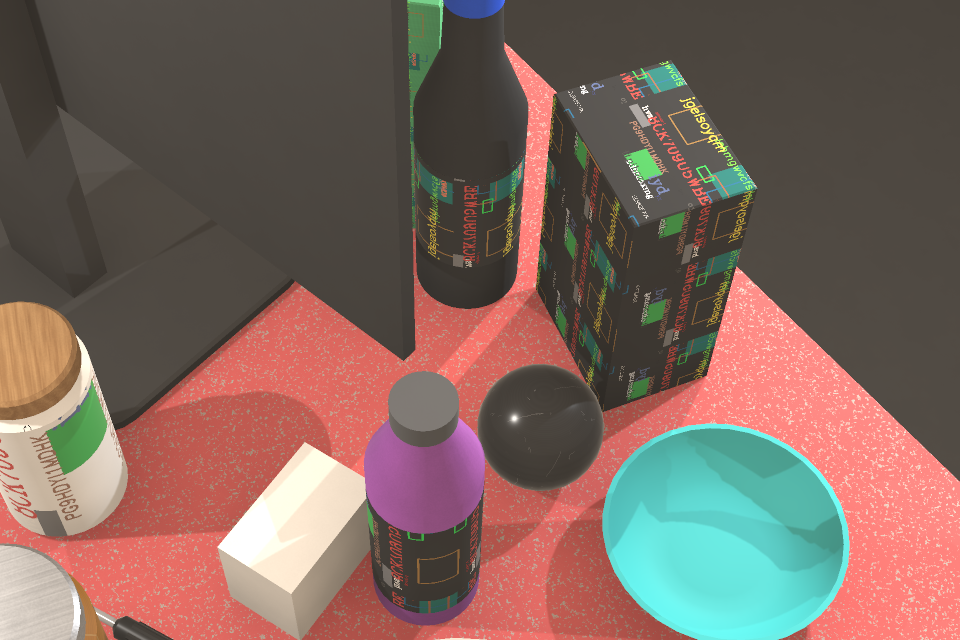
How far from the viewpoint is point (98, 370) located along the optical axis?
821 mm

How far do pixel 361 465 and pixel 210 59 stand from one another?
0.28 m

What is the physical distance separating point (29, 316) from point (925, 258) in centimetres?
158.3

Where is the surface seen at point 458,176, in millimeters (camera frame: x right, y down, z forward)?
(-11, -74, 768)

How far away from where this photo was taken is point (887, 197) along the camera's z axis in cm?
210.5

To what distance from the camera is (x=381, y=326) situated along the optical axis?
65.8cm

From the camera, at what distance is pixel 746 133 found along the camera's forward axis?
2169mm

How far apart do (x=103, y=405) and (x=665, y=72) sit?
1.069ft

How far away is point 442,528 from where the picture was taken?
665 millimetres

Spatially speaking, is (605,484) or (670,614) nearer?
(670,614)

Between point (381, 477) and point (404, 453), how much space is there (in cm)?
2.2

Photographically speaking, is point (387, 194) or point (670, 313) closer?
point (387, 194)

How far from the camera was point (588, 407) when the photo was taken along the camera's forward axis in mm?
759

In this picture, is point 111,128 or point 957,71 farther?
point 957,71

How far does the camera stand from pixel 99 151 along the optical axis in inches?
35.96

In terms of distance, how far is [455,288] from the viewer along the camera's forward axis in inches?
33.40

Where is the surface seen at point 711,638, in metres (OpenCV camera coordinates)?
(0.112, 0.154, 0.719)

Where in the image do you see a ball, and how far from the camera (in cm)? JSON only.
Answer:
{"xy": [540, 427], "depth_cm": 74.6}

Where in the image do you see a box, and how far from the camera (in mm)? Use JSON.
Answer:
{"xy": [639, 231], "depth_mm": 694}
